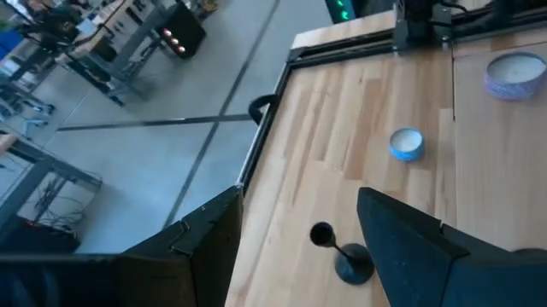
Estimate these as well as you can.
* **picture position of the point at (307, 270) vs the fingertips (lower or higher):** lower
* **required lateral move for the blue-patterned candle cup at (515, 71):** right
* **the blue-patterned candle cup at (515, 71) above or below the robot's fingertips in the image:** above
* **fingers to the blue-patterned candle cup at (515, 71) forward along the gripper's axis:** 0.269 meters
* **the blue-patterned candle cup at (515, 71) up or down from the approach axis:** up
